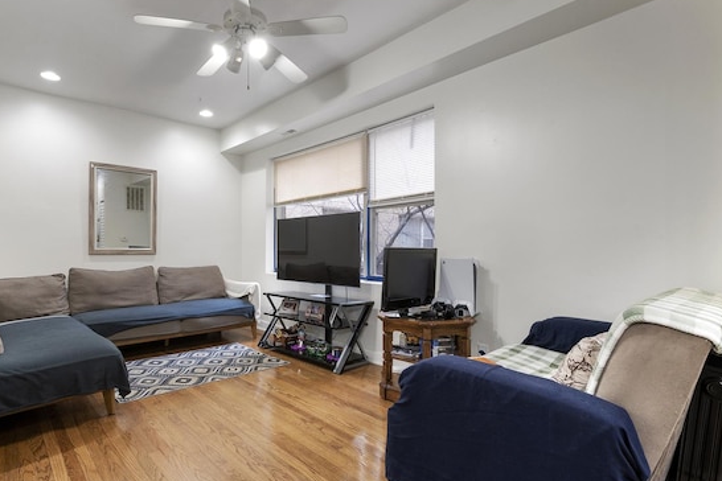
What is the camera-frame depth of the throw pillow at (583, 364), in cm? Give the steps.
Edge pixels: (602, 332), (578, 390)
Real size across the line of sight ≈ 25.8 cm
Size in pixels = √((602 - 578)² + (390 - 332)²) = 63 px
Focal length ≈ 380 px
Depth = focal length · real size / size in pixels = 380 · 25.8 / 63 = 155.6 cm
